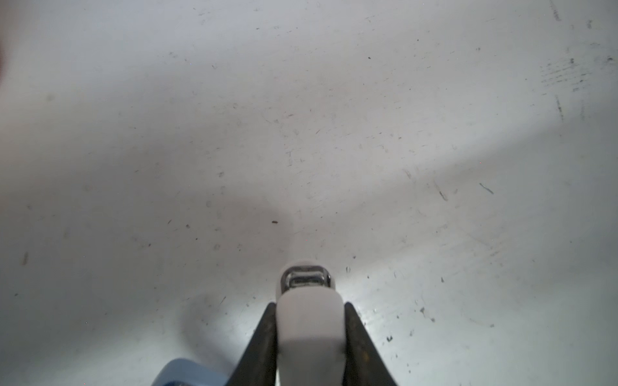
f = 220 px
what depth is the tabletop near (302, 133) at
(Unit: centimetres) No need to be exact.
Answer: 17 centimetres
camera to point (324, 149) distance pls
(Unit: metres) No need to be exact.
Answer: 0.17 metres
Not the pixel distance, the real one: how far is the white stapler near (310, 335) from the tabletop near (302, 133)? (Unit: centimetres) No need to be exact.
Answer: 13 centimetres
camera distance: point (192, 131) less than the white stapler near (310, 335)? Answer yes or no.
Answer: no
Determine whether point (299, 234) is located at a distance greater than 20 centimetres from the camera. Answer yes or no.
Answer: no
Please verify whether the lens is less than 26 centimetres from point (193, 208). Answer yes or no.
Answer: yes
